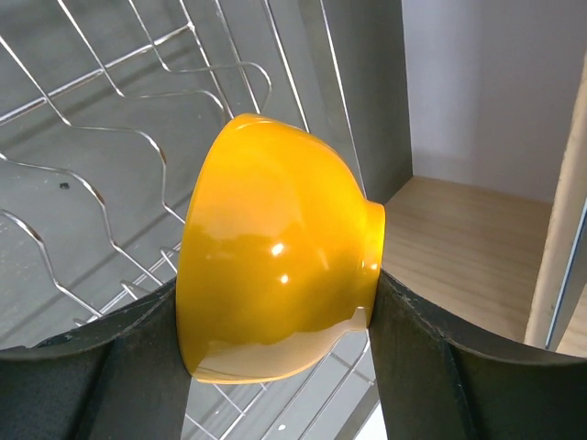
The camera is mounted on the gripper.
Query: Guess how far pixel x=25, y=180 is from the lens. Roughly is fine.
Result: 7 inches
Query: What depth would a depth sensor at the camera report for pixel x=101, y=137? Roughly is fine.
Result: 8 inches
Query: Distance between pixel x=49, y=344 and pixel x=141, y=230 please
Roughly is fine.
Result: 7 inches
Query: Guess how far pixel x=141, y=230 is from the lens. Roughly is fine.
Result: 9 inches
